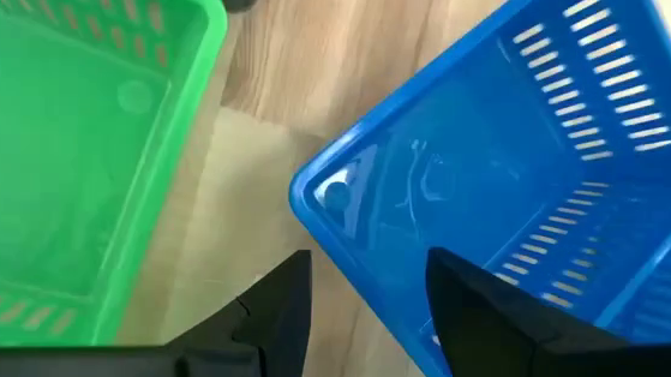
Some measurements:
In the plane perpendicular to the gripper's axis, the tool must move to align with the green basket at <53, 161> by 4.3 inches left and 0.8 inches up.
In this image, the depth of the green basket at <53, 161> is roughly 5.4 inches.
